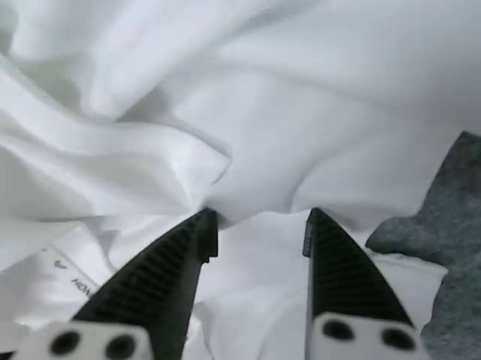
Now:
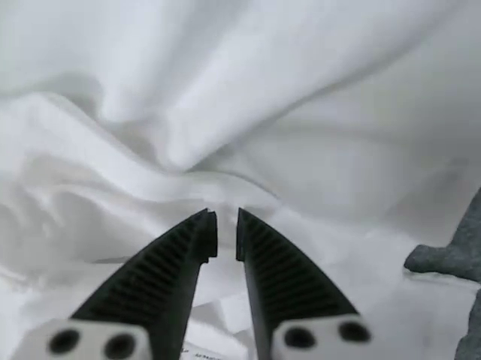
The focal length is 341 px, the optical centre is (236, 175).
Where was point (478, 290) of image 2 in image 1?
[444, 275]
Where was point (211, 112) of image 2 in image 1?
[147, 53]
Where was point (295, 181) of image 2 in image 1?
[245, 141]
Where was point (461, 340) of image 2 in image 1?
[425, 325]
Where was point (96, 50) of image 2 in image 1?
out of view
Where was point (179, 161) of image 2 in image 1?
[114, 110]
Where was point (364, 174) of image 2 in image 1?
[320, 138]
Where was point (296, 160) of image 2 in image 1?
[246, 117]
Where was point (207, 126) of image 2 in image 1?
[143, 70]
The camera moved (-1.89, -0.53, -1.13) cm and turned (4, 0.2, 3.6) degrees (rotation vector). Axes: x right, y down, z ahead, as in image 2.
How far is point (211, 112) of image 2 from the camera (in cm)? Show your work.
Match in image 1: (147, 53)
Lens distortion: small
Without the rotation = (147, 53) rotated by (-4, -0.2, -3.6) degrees = (141, 85)
Shift in x = 141 − 211 = -70 px
Pixels from centre = 141 − 236 = -95 px
Depth = (focal length × move right − pixels from centre × move ahead) / shift = (341 × (-1.89) − (-95) × (-1.13)) / (-70) = (-644.49 − 107.35) / (-70) = -751.84 / (-70) = 10.7 cm
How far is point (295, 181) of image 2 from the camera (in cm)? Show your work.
Match in image 1: (245, 141)
Lens distortion: small
Without the rotation = (245, 141) rotated by (-4, -0.2, -3.6) degrees = (242, 164)
Shift in x = 242 − 295 = -53 px
Pixels from centre = 242 − 236 = 6 px
Depth = (focal length × move right − pixels from centre × move ahead) / shift = (341 × (-1.89) − 6 × (-1.13)) / (-53) = (-644.49 − (-6.78)) / (-53) = -637.71 / (-53) = 12.0 cm
